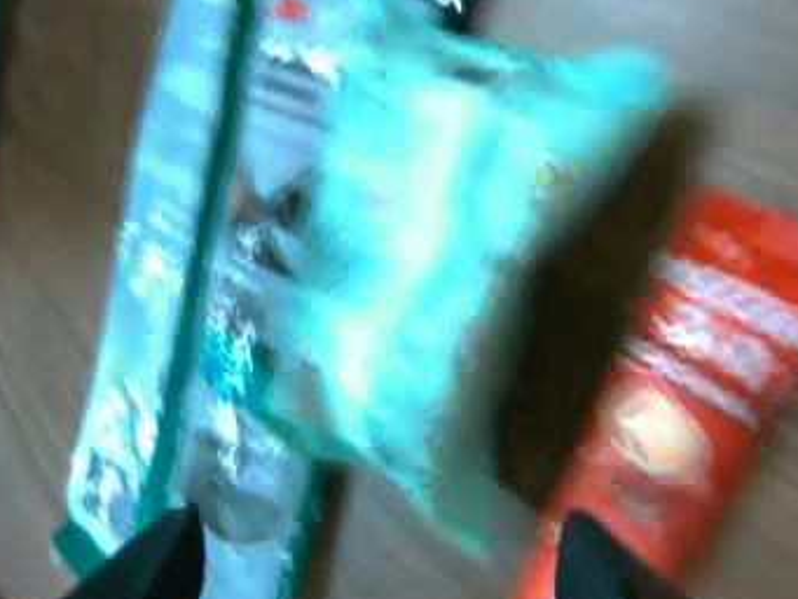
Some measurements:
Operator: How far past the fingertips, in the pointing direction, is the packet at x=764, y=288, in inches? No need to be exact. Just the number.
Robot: 2
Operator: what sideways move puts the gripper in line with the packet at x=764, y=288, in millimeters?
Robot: 73 to the right
